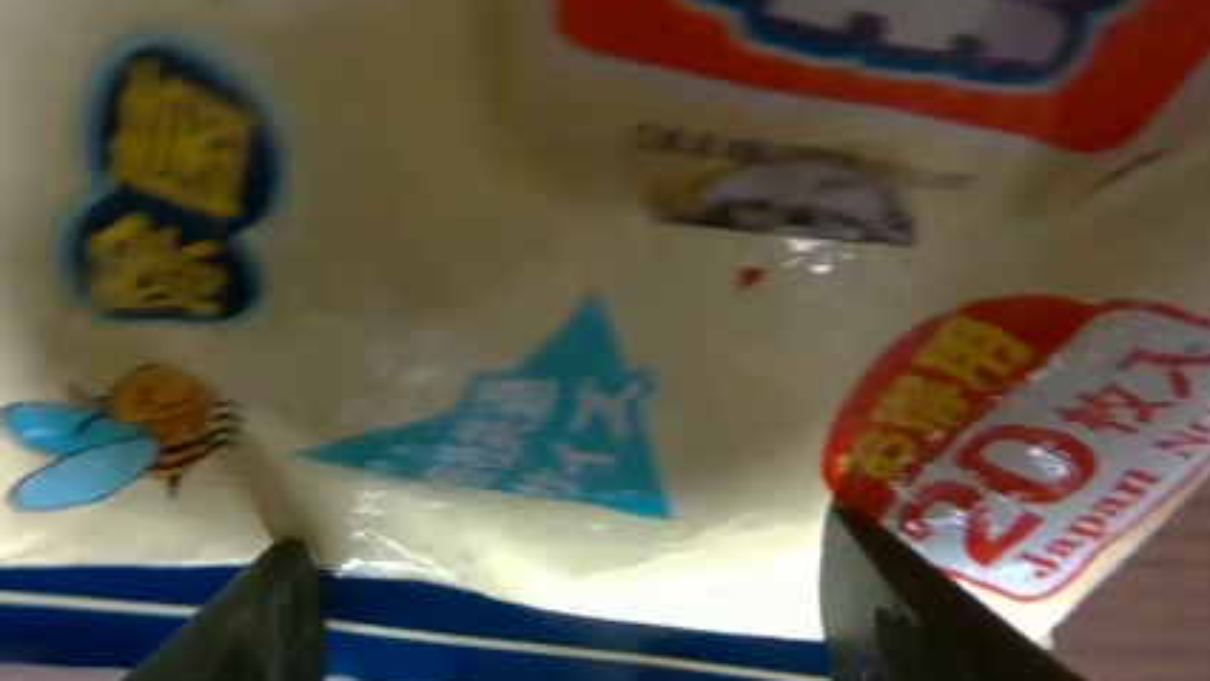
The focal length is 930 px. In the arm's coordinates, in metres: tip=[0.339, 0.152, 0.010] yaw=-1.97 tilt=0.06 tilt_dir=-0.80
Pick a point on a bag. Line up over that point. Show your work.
Bag: at (696, 257)
Where the gripper would land: (535, 563)
Offset right in the picture: about 0.014 m
Offset up in the picture: about 0.037 m
Picture right, in the arm's axes = (cos(yaw), sin(yaw)) = (cos(-1.97), sin(-1.97)) = (-0.389, -0.921)
Picture up, in the arm's axes = (-sin(yaw), cos(yaw)) = (0.921, -0.389)
Move = offset right * picture right + offset up * picture up = 0.014 * (-0.389, -0.921) + 0.037 * (0.921, -0.389) = (0.029, -0.027) m
Target = tip + move = (0.339, 0.152) + (0.029, -0.027) = (0.368, 0.125) m
Length of the move = sqrt(0.029^2 + (-0.027)^2) = 0.040 m
Lined up before moving (within 0.02 m)? 0.040 >= 0.02, so no
